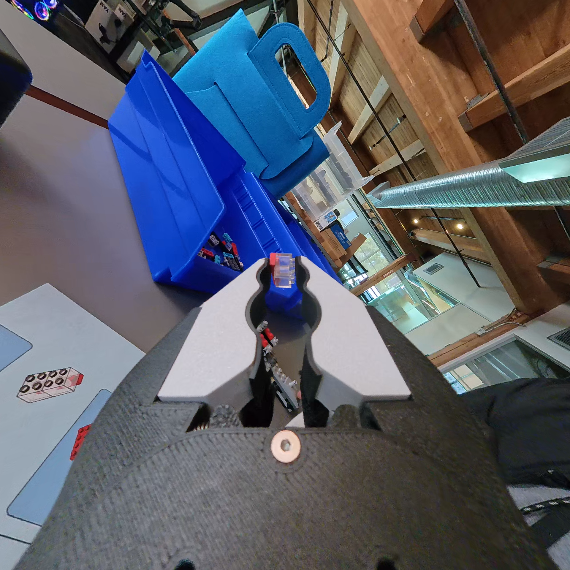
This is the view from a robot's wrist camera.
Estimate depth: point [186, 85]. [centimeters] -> 49.5
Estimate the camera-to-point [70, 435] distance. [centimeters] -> 11.4
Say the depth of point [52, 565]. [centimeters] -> 3.8
